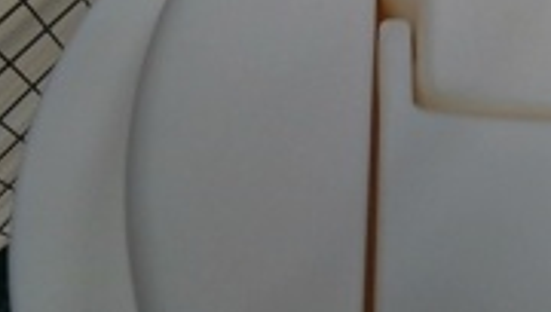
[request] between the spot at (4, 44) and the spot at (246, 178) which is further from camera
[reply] The spot at (4, 44)
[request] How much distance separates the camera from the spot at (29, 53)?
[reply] 28.2 centimetres
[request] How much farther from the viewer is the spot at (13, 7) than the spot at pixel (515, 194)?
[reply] 23.1 centimetres
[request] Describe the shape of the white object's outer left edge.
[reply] Smoothly curved
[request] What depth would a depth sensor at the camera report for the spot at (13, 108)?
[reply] 27.3 centimetres
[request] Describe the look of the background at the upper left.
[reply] Pale, with crisscrossing dark lines
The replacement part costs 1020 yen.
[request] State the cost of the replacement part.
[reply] 1020 yen
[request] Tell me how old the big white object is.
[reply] Can't tell from the photo
